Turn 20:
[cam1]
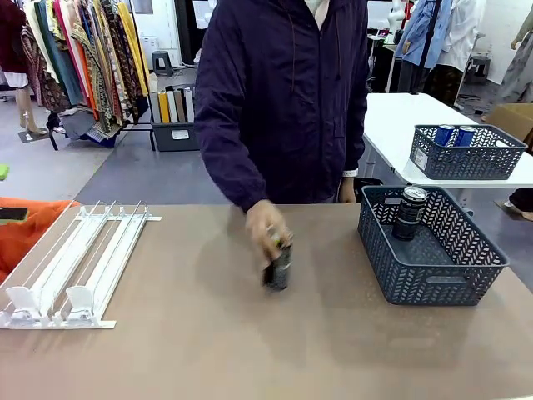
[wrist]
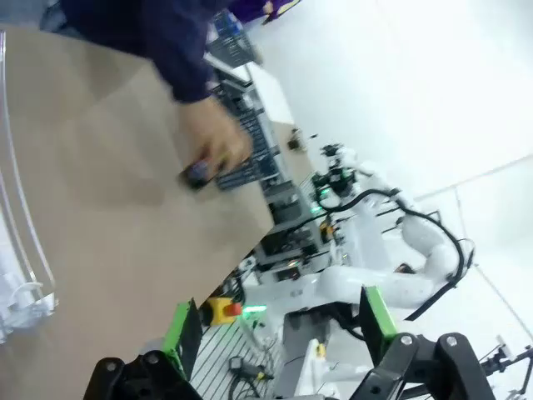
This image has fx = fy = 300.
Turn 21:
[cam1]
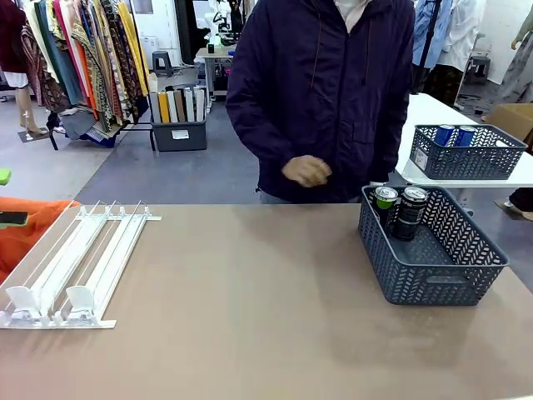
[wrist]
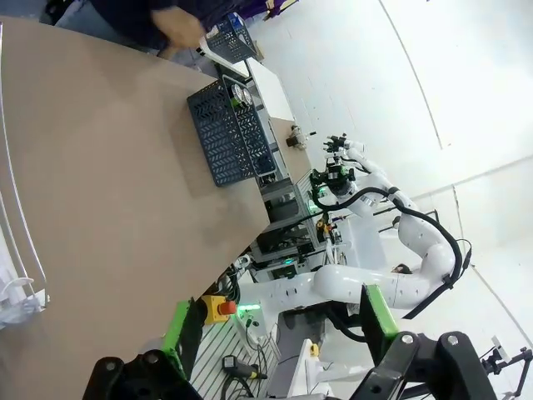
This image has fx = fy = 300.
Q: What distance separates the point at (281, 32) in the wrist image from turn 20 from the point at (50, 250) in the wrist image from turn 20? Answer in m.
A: 4.43 metres
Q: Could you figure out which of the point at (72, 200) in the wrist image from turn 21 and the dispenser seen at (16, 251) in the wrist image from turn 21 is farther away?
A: The point at (72, 200) in the wrist image from turn 21
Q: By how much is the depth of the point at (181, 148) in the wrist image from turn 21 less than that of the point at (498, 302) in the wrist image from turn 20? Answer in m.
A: 1.61 metres
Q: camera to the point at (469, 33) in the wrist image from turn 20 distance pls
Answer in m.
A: 2.88 metres
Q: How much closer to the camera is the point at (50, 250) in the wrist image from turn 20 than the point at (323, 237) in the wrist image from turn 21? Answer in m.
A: 2.54 metres
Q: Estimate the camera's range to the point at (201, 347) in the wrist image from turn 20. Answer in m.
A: 0.74 metres
